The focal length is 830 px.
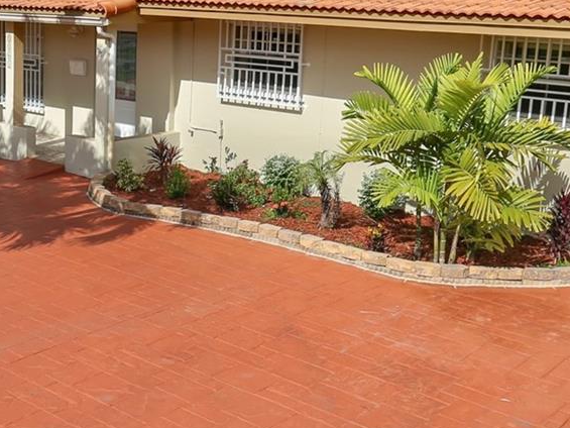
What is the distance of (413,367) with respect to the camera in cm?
735

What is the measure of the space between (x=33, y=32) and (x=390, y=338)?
10829mm

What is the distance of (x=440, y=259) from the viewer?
31.9ft

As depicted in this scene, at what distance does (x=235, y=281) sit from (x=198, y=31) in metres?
5.78

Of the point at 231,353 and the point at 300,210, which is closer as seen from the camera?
the point at 231,353

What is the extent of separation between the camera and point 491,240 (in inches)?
378

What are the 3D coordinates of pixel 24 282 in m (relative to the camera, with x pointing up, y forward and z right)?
(-0.75, 8.97, -2.89)

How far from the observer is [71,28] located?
15049 mm

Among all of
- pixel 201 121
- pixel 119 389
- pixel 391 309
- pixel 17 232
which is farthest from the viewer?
pixel 201 121

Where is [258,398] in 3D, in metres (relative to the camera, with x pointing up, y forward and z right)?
(-1.46, 6.67, -0.23)

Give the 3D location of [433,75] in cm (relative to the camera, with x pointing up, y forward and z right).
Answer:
(158, 952, 164)

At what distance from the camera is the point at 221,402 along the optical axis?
657 centimetres

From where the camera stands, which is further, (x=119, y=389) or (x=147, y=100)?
(x=147, y=100)

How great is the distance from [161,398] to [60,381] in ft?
2.93

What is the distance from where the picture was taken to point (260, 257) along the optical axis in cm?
1019

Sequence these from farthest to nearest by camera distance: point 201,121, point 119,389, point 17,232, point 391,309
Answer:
point 201,121
point 17,232
point 391,309
point 119,389

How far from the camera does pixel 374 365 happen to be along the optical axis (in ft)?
24.1

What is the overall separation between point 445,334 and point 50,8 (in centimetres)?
843

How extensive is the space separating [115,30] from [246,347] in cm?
704

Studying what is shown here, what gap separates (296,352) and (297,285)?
1784 mm

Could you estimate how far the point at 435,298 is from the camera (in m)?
9.04

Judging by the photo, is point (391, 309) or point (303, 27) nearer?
point (391, 309)

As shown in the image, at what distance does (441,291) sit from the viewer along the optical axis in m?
9.27
